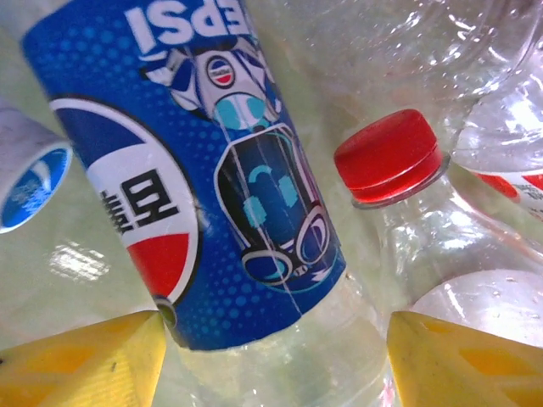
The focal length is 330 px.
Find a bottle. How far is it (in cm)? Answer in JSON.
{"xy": [455, 266], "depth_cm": 15.1}
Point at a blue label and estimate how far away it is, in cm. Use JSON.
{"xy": [166, 102], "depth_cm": 7.9}
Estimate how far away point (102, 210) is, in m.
0.121
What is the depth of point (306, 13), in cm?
12.5
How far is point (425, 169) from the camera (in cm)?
9.4
